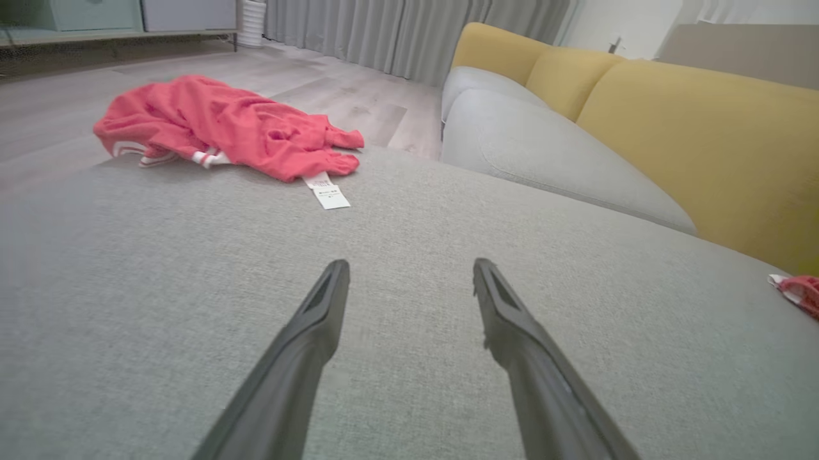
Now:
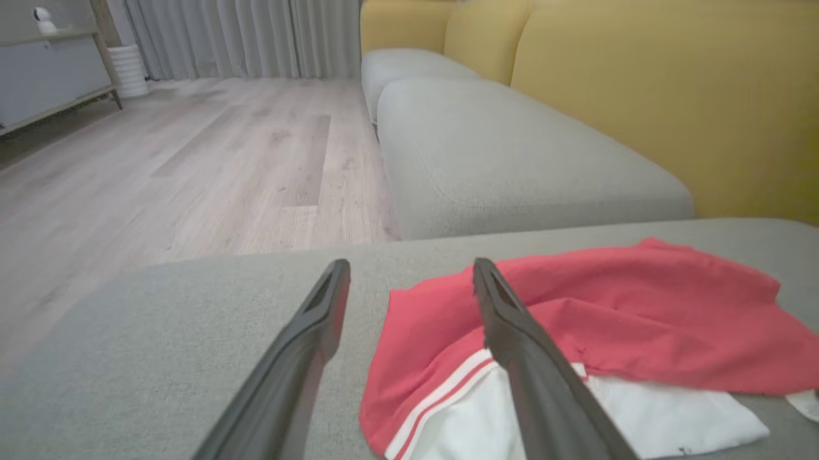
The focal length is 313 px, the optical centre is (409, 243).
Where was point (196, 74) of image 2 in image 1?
[303, 44]
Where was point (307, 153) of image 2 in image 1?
[378, 129]
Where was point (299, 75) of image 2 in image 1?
[390, 72]
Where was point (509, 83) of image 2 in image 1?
[575, 120]
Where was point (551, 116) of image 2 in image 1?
[599, 145]
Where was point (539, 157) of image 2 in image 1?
[573, 160]
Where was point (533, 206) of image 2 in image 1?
[554, 187]
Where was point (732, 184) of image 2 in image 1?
[736, 231]
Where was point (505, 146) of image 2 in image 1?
[548, 145]
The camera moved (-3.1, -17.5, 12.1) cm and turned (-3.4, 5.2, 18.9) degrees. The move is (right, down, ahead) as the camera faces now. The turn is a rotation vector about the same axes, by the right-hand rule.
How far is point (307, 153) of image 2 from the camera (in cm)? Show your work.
Same point in image 1: (378, 129)
Lens distortion: small
With the camera's turn undone = (378, 129) rotated by (3.4, -5.2, -18.9) degrees = (308, 127)
Shift in y = 127 − 153 = -26 px
Pixels from centre = 127 − 243 = -116 px
Depth = (focal length × move down − pixels from centre × move ahead) ÷ shift = (313 × (-17.5) − (-116) × 12.1) ÷ (-26) = (-5477.5 − (-1403.6)) ÷ (-26) = -4073.9 ÷ (-26) = 156.7 cm
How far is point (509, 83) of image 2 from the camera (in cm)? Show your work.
Same point in image 1: (575, 120)
Lens distortion: small
With the camera's turn undone = (575, 120) rotated by (3.4, -5.2, -18.9) degrees = (494, 61)
Shift in y = 61 − 83 = -22 px
Pixels from centre = 61 − 243 = -182 px
Depth = (focal length × move down − pixels from centre × move ahead) ÷ shift = (313 × (-17.5) − (-182) × 12.1) ÷ (-22) = (-5477.5 − (-2202.2)) ÷ (-22) = -3275.3 ÷ (-22) = 148.9 cm
